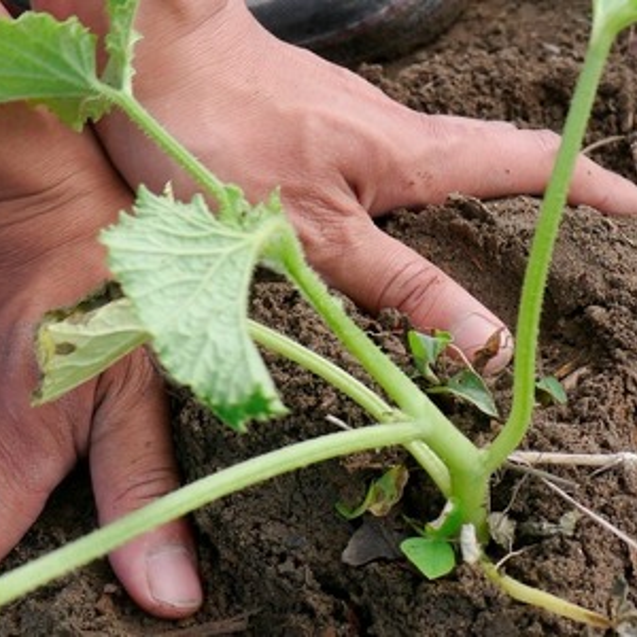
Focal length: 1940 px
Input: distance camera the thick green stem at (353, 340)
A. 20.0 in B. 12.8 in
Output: A
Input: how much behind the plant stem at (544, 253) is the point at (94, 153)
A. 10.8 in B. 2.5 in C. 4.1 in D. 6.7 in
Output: D
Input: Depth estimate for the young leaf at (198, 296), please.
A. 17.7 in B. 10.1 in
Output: A
